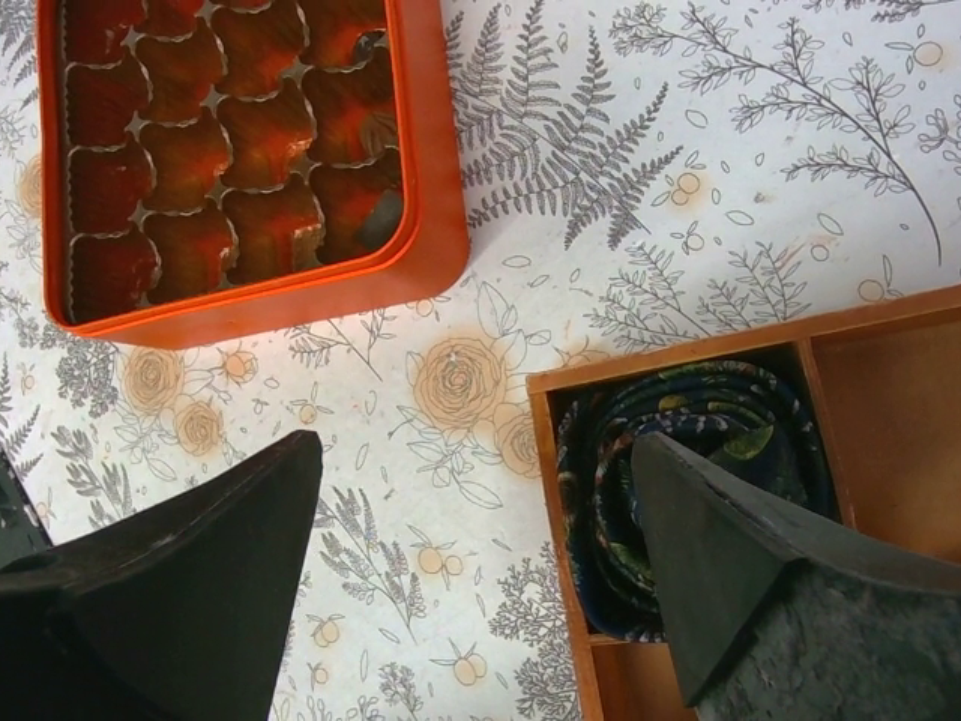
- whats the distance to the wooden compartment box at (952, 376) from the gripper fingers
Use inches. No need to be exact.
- 7 inches
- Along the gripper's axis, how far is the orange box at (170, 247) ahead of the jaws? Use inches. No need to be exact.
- 6 inches
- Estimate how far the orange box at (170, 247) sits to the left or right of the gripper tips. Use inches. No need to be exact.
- 6 inches left
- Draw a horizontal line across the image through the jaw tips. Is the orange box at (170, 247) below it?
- no
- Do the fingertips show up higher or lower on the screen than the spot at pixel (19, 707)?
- higher
